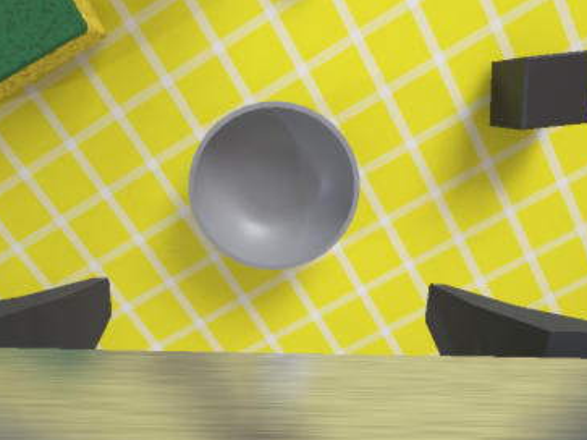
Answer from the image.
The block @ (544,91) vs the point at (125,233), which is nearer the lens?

I'd say the block @ (544,91).

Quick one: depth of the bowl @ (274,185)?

The camera is 10.2 in from the bowl @ (274,185).

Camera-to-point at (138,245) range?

Roughly 10.6 in.

